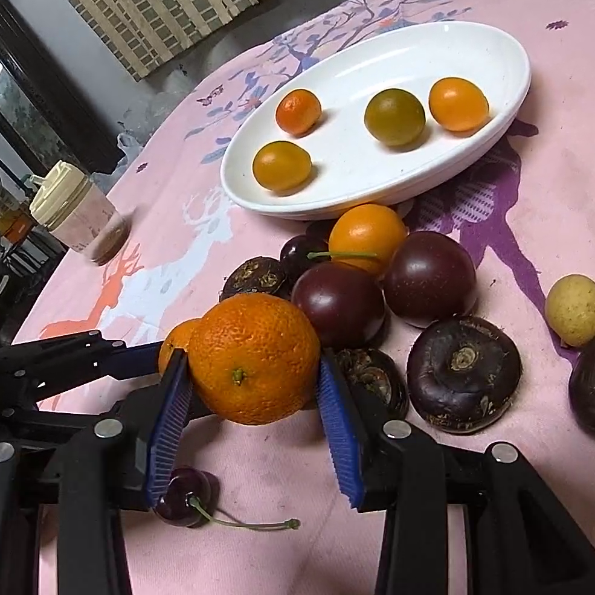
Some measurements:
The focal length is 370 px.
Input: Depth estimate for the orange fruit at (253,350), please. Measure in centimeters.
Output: Roughly 10.8 cm
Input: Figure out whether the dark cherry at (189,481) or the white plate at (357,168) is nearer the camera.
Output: The dark cherry
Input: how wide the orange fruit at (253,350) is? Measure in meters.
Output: Roughly 0.041 m
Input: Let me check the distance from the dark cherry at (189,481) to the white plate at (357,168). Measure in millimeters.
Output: Roughly 211 mm
